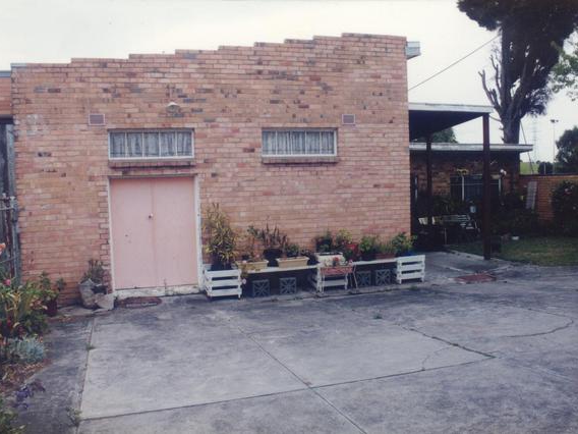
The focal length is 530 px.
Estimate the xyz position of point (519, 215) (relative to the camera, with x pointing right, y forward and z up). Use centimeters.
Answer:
(761, 1767, 5)

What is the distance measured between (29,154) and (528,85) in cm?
2598

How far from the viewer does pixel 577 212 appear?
55.0 feet

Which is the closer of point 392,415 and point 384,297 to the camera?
point 392,415

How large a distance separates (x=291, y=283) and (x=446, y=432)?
229 inches

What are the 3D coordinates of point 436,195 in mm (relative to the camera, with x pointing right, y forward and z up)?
(4662, 16955, 694)

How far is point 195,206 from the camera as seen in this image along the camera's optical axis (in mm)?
9705

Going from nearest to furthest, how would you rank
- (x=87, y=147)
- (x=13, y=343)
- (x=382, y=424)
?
(x=382, y=424) → (x=13, y=343) → (x=87, y=147)

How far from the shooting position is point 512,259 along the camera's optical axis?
1265 centimetres

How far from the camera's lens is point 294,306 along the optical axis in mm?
8821

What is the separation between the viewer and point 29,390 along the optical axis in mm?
4558

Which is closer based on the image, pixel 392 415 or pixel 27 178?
pixel 392 415

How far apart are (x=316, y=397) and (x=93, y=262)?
18.6 feet

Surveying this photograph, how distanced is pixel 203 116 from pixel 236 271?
2814 millimetres

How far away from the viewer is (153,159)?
9.32 m

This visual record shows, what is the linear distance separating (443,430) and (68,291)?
7005 millimetres

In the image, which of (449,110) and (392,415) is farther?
(449,110)

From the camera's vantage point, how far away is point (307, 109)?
10040 millimetres

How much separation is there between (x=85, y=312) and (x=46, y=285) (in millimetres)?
740

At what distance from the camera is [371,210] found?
1055cm

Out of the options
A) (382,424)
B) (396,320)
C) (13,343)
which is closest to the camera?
(382,424)

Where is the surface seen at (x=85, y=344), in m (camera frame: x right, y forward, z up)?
(-2.56, 6.74, -1.61)

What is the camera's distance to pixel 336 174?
10.3 meters
